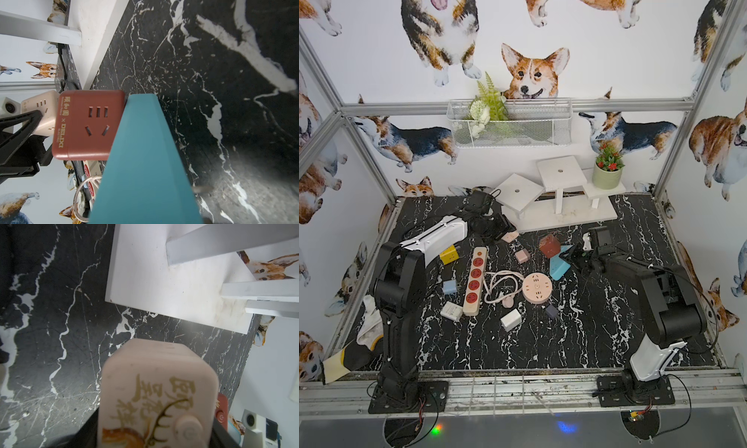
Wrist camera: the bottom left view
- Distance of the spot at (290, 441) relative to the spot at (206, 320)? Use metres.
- 0.599 metres
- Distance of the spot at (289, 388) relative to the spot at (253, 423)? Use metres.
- 0.417 metres
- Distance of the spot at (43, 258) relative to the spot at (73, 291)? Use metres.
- 0.030 metres
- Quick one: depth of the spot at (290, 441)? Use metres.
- 0.449 metres
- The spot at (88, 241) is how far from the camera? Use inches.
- 4.7 inches
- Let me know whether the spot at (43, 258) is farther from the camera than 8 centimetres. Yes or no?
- yes
